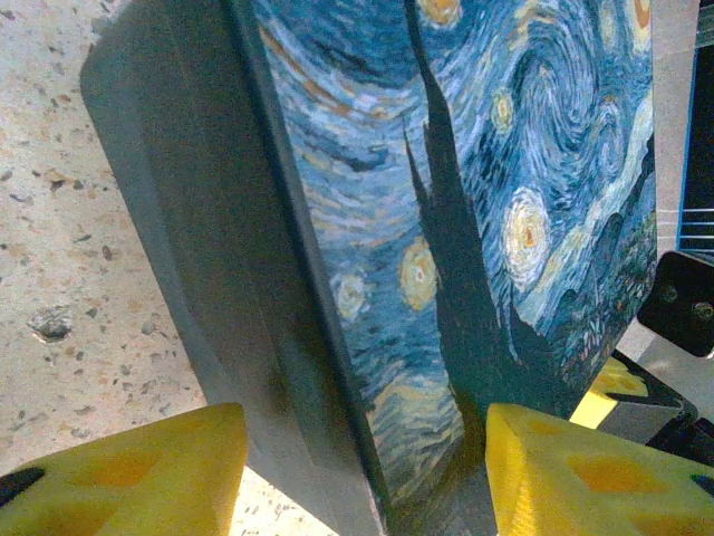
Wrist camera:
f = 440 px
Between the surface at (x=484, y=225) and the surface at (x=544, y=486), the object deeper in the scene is the surface at (x=484, y=225).
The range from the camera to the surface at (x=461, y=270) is 8.1 cm.
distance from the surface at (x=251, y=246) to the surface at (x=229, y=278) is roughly 1.5 cm
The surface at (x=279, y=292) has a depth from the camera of 6.7 cm.
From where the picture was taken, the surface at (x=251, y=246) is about 6.8 cm away.
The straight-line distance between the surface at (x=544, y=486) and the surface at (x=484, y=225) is 4.6 cm.
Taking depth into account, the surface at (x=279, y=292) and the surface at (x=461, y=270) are 3.4 cm apart.
